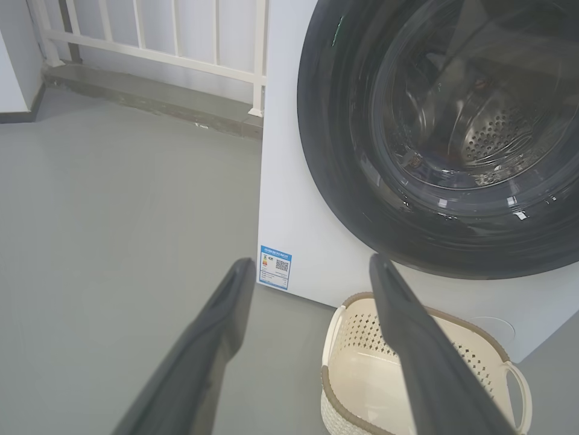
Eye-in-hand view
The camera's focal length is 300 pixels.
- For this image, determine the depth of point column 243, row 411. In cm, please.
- ~46.4 centimeters
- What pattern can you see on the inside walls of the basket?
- The inside walls of the basket have a pattern of small holes.
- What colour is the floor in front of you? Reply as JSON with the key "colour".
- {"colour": "grey"}
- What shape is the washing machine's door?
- The washing machine's door is round.
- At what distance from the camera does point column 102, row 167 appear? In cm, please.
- ~100.1 centimeters
